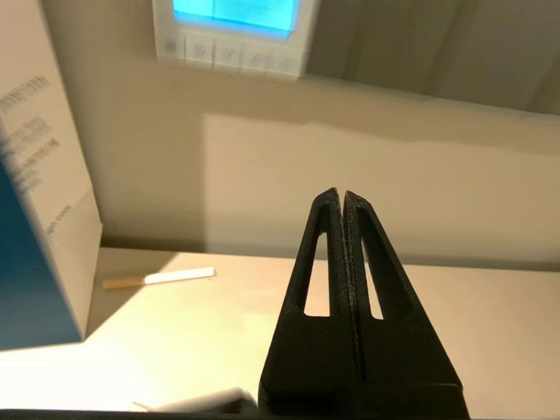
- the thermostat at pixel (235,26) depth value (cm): 22.2
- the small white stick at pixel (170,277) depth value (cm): 32.5
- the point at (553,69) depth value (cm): 24.6
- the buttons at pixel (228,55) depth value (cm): 23.4
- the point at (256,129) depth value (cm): 29.2
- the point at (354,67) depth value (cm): 24.3
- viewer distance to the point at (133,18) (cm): 23.4
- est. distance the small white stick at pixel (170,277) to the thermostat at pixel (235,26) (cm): 20.4
